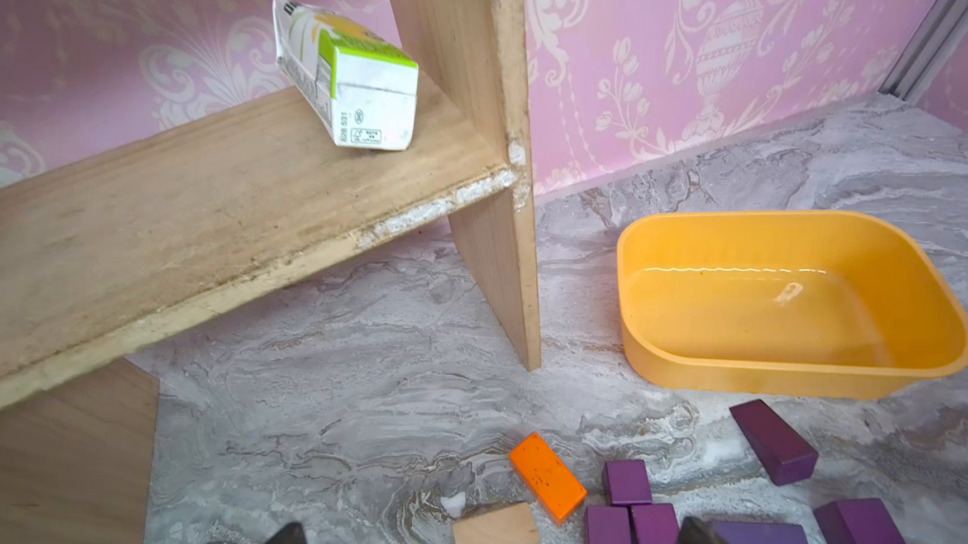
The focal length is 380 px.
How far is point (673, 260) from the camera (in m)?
0.41
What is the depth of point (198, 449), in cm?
37.5
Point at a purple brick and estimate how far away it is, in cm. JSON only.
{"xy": [785, 453], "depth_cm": 28.4}
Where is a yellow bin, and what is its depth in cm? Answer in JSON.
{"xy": [778, 302], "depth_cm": 37.5}
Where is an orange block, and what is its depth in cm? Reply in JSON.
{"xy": [543, 472], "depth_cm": 29.2}
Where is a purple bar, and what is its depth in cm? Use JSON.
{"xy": [856, 523], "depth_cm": 25.0}
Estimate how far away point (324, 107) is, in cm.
19.9
